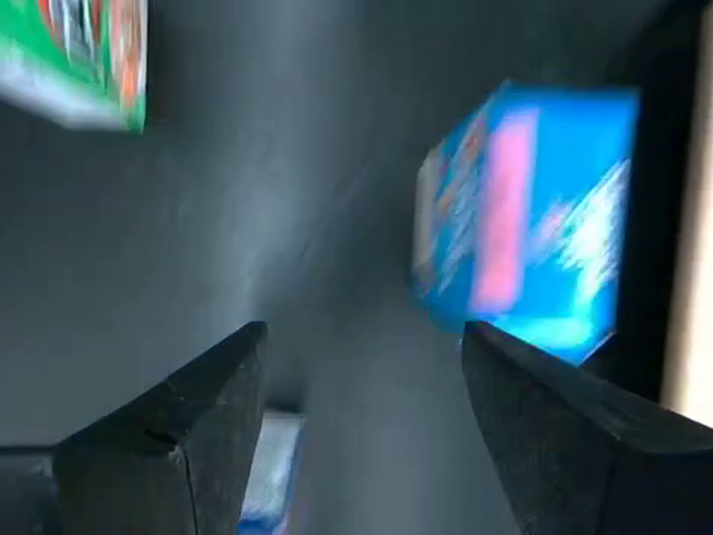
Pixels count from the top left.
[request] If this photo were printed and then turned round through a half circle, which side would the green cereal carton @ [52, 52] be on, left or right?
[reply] right
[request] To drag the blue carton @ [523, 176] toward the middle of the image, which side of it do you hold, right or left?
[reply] left
